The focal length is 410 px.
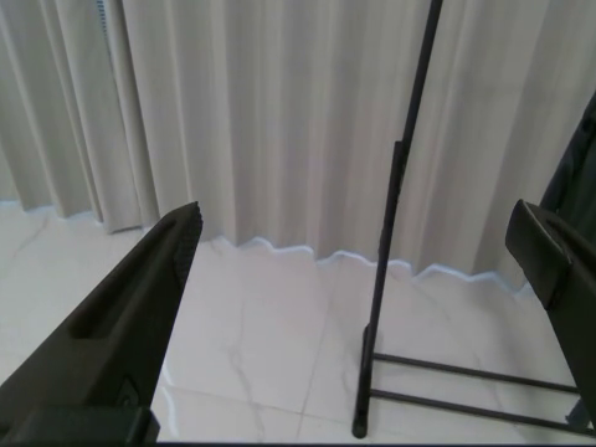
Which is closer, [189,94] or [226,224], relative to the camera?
[189,94]

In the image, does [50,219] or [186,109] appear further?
[50,219]

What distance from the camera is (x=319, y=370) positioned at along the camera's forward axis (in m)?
1.24

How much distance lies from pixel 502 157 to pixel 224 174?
106.4cm

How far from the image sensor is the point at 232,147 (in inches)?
62.08

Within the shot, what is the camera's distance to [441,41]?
4.161ft

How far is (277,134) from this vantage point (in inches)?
60.85

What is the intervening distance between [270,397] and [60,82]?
1.45 meters

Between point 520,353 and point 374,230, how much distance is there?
2.279ft

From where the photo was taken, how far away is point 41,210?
6.381 ft

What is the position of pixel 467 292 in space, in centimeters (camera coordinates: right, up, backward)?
(68.1, -27.7, -157.1)

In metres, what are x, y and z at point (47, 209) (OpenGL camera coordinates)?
(-1.177, 0.067, -1.956)

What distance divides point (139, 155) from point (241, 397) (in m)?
1.07

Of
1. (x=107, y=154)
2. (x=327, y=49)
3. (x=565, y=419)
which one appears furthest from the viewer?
(x=107, y=154)

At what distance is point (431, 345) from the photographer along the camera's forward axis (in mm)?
1337

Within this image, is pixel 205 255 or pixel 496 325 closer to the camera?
pixel 496 325

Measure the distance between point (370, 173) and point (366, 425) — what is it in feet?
2.94

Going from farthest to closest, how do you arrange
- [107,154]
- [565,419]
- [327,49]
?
1. [107,154]
2. [327,49]
3. [565,419]

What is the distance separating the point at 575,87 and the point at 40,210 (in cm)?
225.1

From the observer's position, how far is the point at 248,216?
1.76m

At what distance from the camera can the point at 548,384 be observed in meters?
1.19

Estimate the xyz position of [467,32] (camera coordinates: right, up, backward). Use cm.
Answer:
(53.7, 60.4, -123.6)

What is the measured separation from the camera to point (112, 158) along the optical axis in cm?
171.0
